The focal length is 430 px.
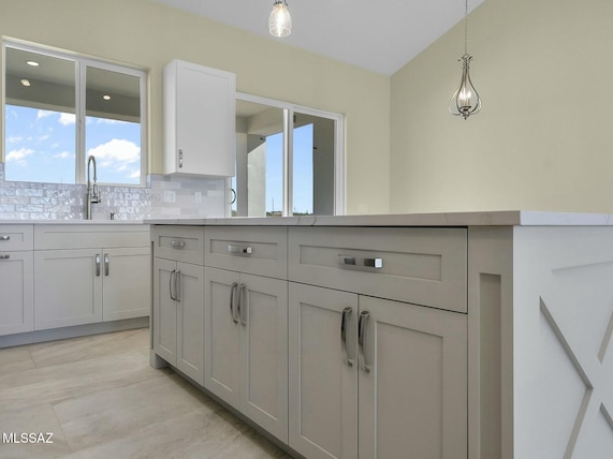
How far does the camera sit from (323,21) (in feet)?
15.3

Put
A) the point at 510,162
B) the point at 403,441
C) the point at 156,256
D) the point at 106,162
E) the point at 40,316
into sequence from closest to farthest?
the point at 403,441 → the point at 156,256 → the point at 40,316 → the point at 106,162 → the point at 510,162

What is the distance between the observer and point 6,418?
1877 mm

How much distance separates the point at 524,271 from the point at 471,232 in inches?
5.2

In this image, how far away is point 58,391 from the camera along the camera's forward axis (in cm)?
218

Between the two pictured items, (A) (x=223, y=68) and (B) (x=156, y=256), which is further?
(A) (x=223, y=68)

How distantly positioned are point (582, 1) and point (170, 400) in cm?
495

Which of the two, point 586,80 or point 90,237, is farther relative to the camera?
point 586,80

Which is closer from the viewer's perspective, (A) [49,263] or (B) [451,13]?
(A) [49,263]

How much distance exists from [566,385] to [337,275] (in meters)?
0.64

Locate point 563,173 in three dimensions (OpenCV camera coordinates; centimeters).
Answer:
(255, -56, 426)

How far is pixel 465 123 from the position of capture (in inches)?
203

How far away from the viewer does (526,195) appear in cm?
458

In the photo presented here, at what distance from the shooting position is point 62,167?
11.9 ft

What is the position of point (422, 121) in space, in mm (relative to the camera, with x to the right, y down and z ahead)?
(1519, -1415, 5603)

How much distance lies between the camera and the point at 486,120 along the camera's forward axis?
4.92 metres

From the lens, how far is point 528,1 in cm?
454

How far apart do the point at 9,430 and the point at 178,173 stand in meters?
2.52

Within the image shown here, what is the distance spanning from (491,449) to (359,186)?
193 inches

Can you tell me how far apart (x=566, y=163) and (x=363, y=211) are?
2412mm

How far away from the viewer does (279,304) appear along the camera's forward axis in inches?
58.8

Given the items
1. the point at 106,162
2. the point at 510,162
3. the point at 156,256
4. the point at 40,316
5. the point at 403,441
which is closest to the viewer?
the point at 403,441

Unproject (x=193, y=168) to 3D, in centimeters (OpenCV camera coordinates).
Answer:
(-104, -56, 393)
